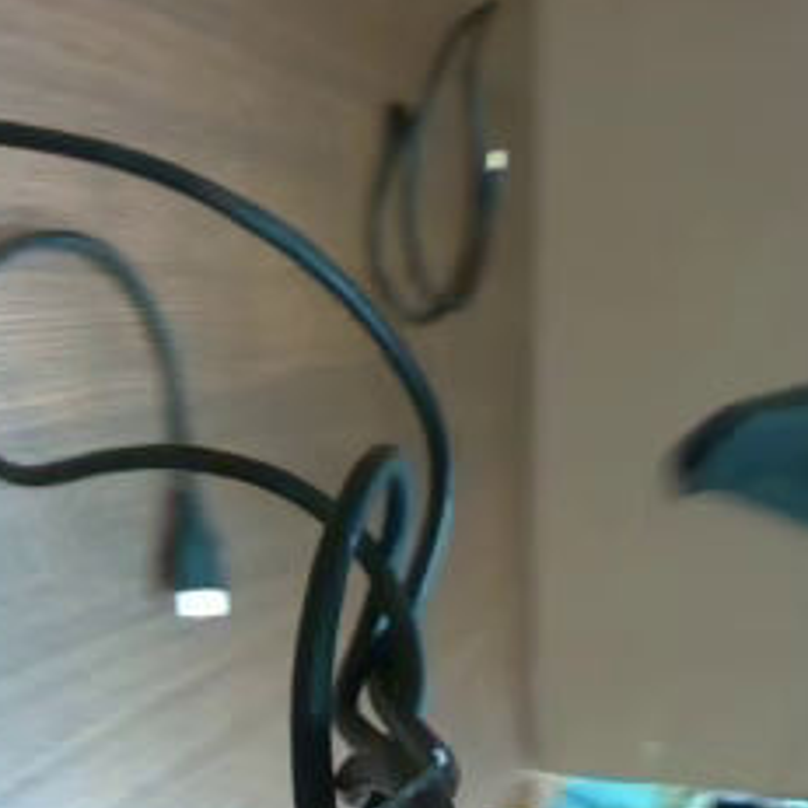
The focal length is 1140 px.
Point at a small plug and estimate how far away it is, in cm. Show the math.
Pixel: (194, 578)
Edges: (175, 483), (201, 617)
Apparent size = √((201 − 175)² + (617 − 483)²) = 136 px
True size ≈ 6.1 cm
Depth = focal length × true size ÷ apparent size = 1140 × 6.1 ÷ 136 = 51.1 cm
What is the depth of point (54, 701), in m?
0.406
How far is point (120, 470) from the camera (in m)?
0.431
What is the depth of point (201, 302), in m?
0.476
